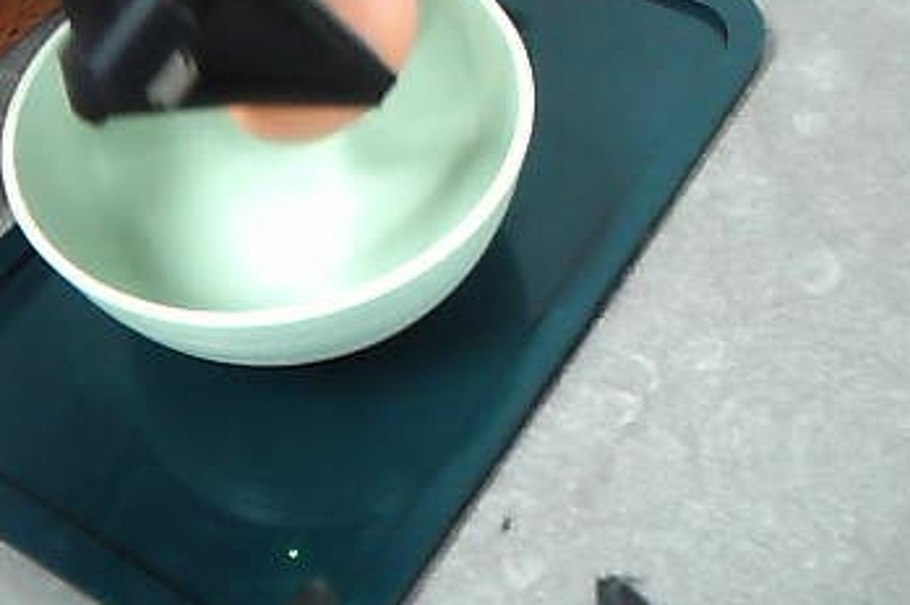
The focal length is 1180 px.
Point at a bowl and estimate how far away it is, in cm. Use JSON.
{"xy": [238, 249], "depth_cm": 33.9}
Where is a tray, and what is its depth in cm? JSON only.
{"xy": [181, 486], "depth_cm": 30.9}
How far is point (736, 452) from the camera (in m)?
0.309
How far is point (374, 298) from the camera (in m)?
0.269
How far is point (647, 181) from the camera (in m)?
0.349
